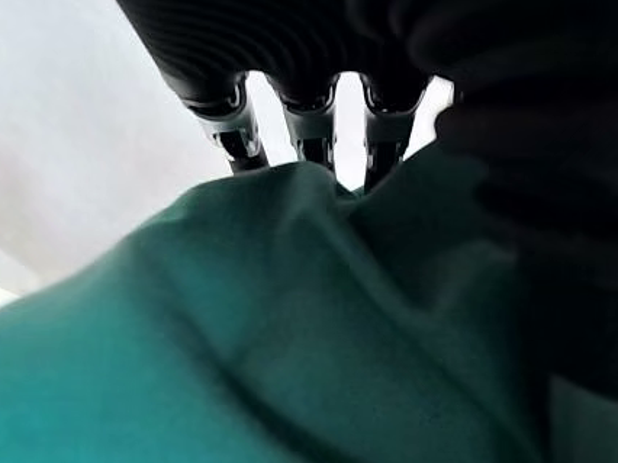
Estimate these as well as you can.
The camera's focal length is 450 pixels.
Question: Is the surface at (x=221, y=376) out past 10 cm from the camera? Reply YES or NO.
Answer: NO

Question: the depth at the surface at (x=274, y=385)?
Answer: 7.0 cm

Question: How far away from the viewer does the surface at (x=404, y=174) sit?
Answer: 8.2 cm

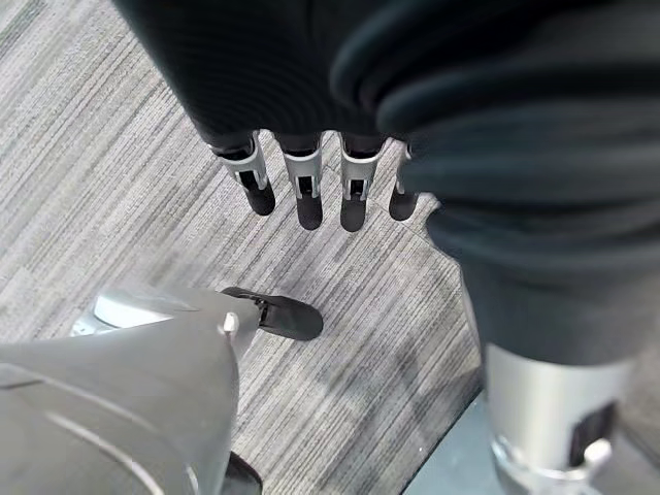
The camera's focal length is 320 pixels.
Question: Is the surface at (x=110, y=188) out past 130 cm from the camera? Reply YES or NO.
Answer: NO

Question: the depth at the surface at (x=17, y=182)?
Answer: 53.7 cm

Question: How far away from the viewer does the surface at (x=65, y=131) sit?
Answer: 54.1 cm

